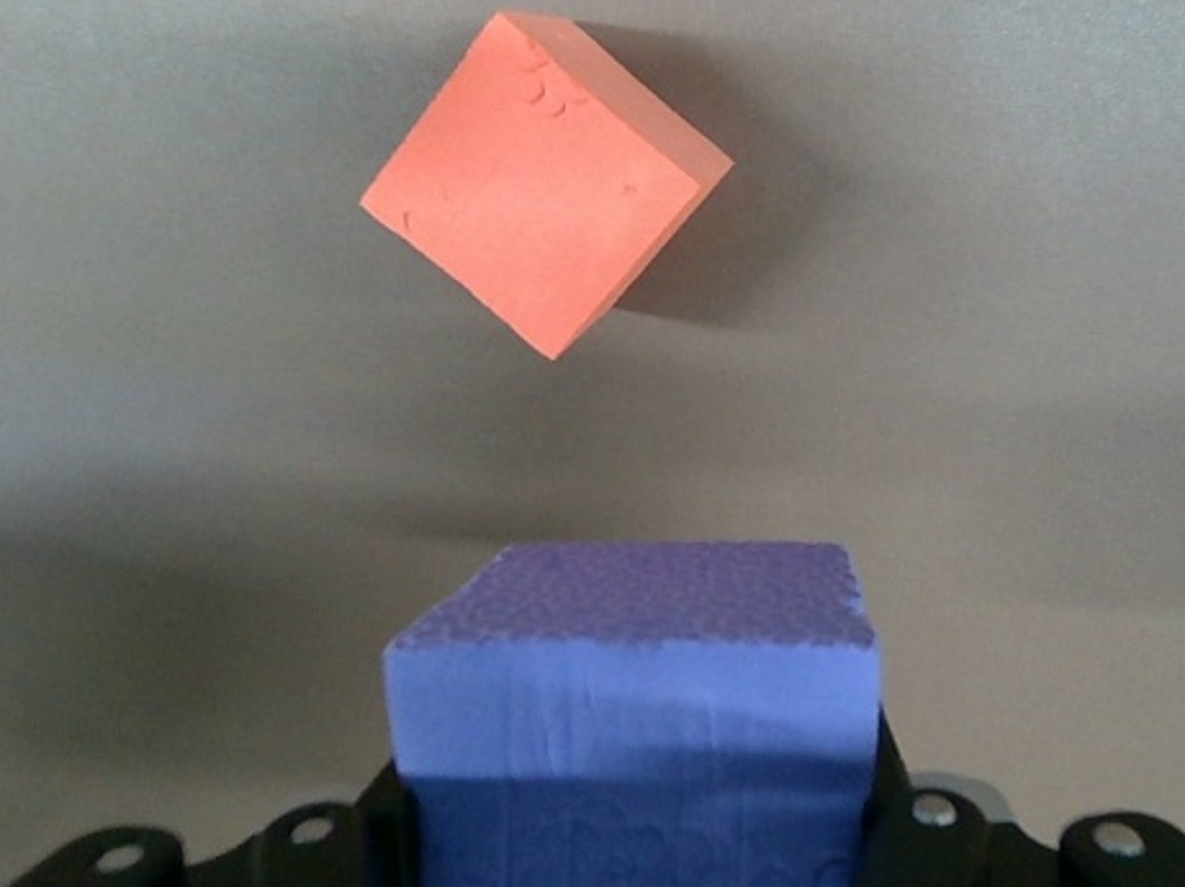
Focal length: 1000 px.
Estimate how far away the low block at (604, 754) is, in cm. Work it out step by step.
True size ≈ 5.9 cm
Edges: (394, 754), (872, 754)
Size in pixels = 872 − 394 = 478 px
Distance from the camera = focal length × true size / size in pixels = 1000 × 5.9 / 478 = 12.3 cm
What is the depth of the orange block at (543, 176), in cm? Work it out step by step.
True size ≈ 6.3 cm
Edges: (441, 93), (649, 262)
Size in pixels = √((649 − 441)² + (262 − 93)²) = 268 px
Distance from the camera = focal length × true size / size in pixels = 1000 × 6.3 / 268 = 23.5 cm
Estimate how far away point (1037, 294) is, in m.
0.286
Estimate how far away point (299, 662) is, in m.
0.360
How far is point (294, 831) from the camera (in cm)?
11.1
